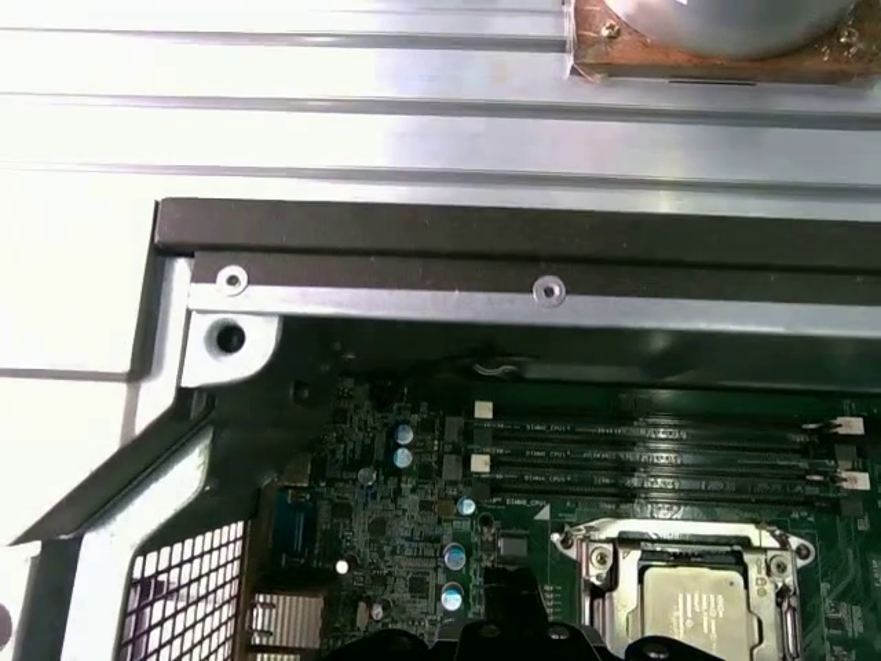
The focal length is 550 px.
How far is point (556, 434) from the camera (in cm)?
22.4
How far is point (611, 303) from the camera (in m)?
0.084
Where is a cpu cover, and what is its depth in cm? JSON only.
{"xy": [687, 547], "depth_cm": 21.1}
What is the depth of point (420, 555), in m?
0.217
